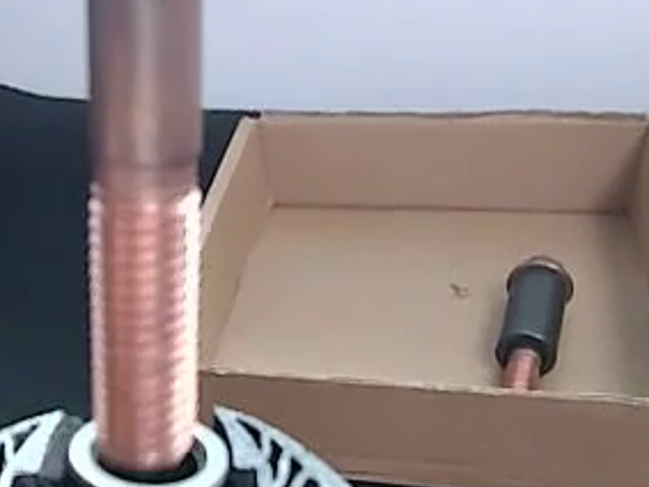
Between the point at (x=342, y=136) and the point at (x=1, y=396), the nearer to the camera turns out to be the point at (x=1, y=396).
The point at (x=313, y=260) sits 39.5 centimetres from the camera.
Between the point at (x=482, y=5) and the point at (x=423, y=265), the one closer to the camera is the point at (x=423, y=265).
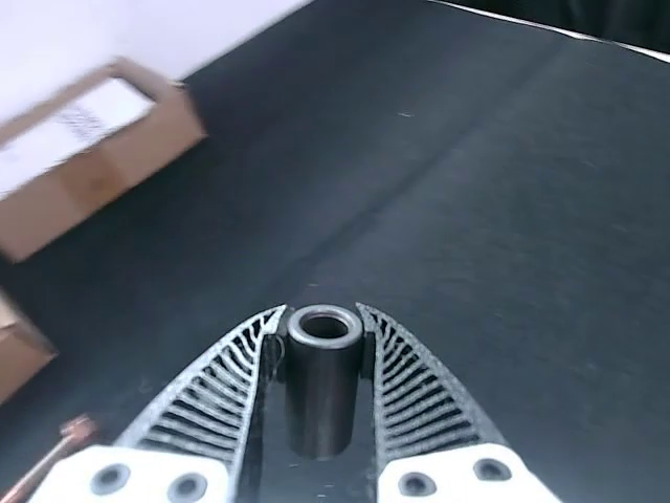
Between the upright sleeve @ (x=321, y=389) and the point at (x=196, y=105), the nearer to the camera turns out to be the upright sleeve @ (x=321, y=389).
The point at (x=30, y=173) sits 38.4 centimetres from the camera.
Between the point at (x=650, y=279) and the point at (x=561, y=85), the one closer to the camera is the point at (x=650, y=279).
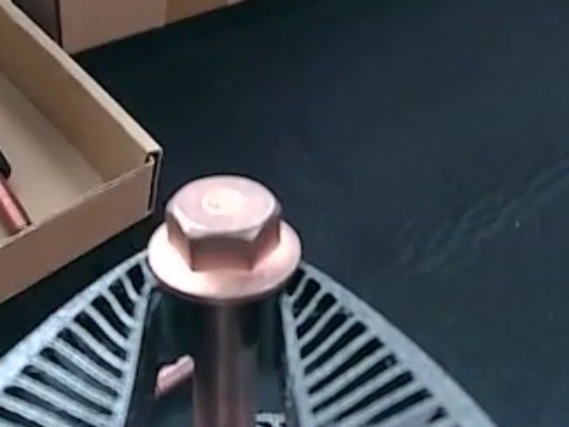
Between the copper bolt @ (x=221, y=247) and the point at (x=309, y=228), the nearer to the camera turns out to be the copper bolt @ (x=221, y=247).
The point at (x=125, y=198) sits 31.4 centimetres from the camera.
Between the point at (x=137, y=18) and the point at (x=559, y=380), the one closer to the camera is the point at (x=559, y=380).
